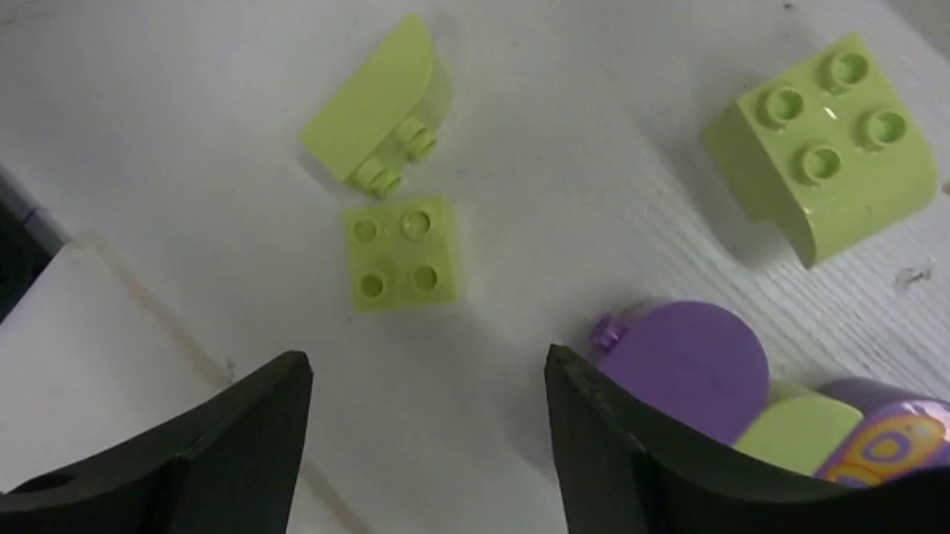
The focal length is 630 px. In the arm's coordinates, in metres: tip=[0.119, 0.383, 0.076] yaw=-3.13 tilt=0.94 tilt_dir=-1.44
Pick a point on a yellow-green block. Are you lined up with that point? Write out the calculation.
Yellow-green block: at (377, 126)
Where the gripper would land, going straight down: (459, 351)
Offset right in the image: about -0.016 m
Offset up in the image: about 0.063 m
Image right, in the arm's axes = (cos(yaw), sin(yaw)) = (cos(-3.13), sin(-3.13)) = (-1.000, -0.012)
Image up, in the arm's axes = (-sin(yaw), cos(yaw)) = (0.012, -1.000)
Move = offset right * image right + offset up * image up = -0.016 * (-1.000, -0.012) + 0.063 * (0.012, -1.000) = (0.017, -0.063) m
Target = tip + move = (0.119, 0.383) + (0.017, -0.063) = (0.136, 0.320) m
Distance to move = sqrt(0.017^2 + (-0.063)^2) = 0.065 m
Lined up (within 0.02 m)? 0.065 >= 0.02, so no
